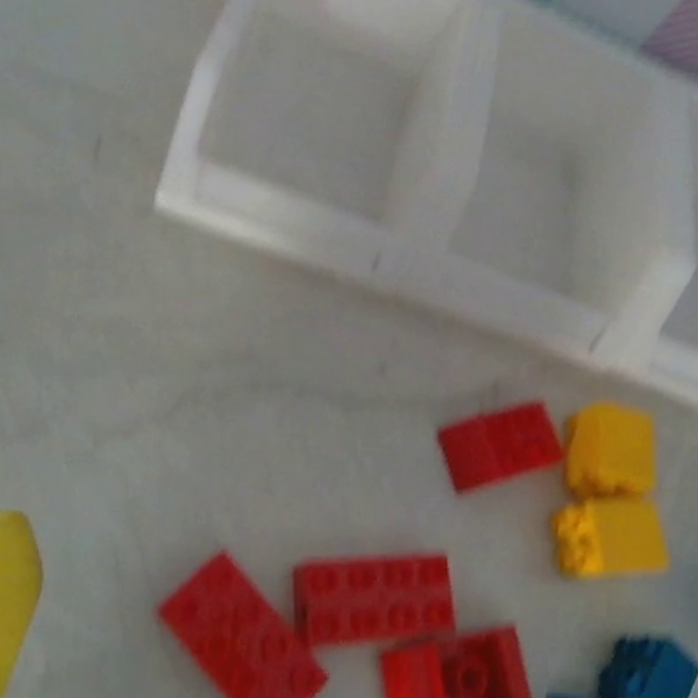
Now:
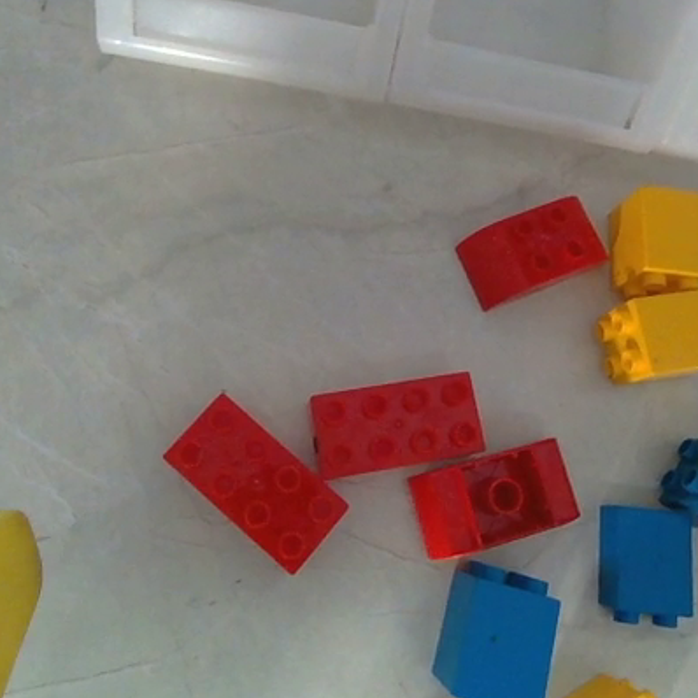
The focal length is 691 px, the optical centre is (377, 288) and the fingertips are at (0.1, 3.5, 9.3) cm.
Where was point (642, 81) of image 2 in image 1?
[608, 314]
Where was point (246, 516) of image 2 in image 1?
[234, 681]
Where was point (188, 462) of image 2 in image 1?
[185, 618]
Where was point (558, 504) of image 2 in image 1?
[516, 693]
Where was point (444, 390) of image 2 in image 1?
[424, 568]
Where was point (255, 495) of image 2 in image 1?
[245, 659]
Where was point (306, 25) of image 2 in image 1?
[343, 220]
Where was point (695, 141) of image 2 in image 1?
[644, 369]
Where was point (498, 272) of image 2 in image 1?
[474, 460]
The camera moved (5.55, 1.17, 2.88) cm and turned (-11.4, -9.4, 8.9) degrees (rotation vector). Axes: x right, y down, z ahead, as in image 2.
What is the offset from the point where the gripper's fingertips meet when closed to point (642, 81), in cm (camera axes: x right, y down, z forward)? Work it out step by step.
Same point in image 1: (608, 314)
Lens distortion: small
With the camera's turn undone = (608, 314) rotated by (11.4, 9.4, -8.9) degrees = (738, 123)
Parallax in x = 738 - 642 = 96 px
Pixels from centre = 738 - 377 = 361 px
Depth = (focal length * move right - pixels from centre * move ahead) / parallax = (691 * 5.55 - 361 * 2.88) / 96 = (3835.05 - 1039.68) / 96 = 2795.37 / 96 = 29.1 cm
Right of the camera = (x - centre x) * depth / focal length = (642 - 377) * 29.1 / 691 = 11.2 cm
Down from the camera = (y - centre y) * depth / focal length = (81 - 288) * 29.1 / 691 = -8.7 cm
Offset = (right, down, depth) - fingertips = (11.2, -8.7, 29.1) - (0.1, 3.5, 9.3) = (11.1, -12.2, 19.8) cm
If I closed now, would that point be between the fingertips? no
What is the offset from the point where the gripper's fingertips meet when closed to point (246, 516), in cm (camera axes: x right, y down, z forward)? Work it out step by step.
Same point in image 1: (234, 681)
Lens distortion: small
With the camera's turn undone = (234, 681) rotated by (11.4, 9.4, -8.9) degrees = (402, 519)
Parallax in x = 402 - 246 = 156 px
Pixels from centre = 402 - 377 = 25 px
Depth = (focal length * move right - pixels from centre * move ahead) / parallax = (691 * 5.55 - 25 * 2.88) / 156 = (3835.05 - 72) / 156 = 3763.05 / 156 = 24.1 cm
Right of the camera = (x - centre x) * depth / focal length = (246 - 377) * 24.1 / 691 = -4.6 cm
Down from the camera = (y - centre y) * depth / focal length = (516 - 288) * 24.1 / 691 = 8.0 cm
Offset = (right, down, depth) - fingertips = (-4.6, 8.0, 24.1) - (0.1, 3.5, 9.3) = (-4.7, 4.5, 14.8) cm
If I closed now, would that point be between the fingertips? no
